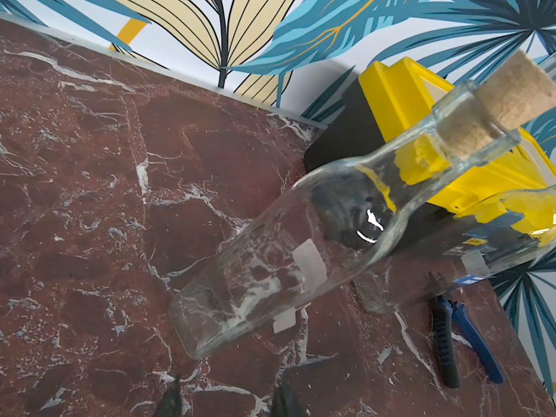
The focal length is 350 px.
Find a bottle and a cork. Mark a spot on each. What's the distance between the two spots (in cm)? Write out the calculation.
Bottle: pixel (331, 226), depth ≈ 17.1 cm
Cork: pixel (519, 91), depth ≈ 12.1 cm
Difference in the image plane ≈ 6.9 cm
Depth difference = 17.1 - 12.1 = 5.0 cm
Distance = √(difference in the image plane² + depth difference²) = √(6.9² + 5.0²) = 8.5 cm
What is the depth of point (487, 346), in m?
0.505
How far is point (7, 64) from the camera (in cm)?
34.7
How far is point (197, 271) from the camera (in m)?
0.340
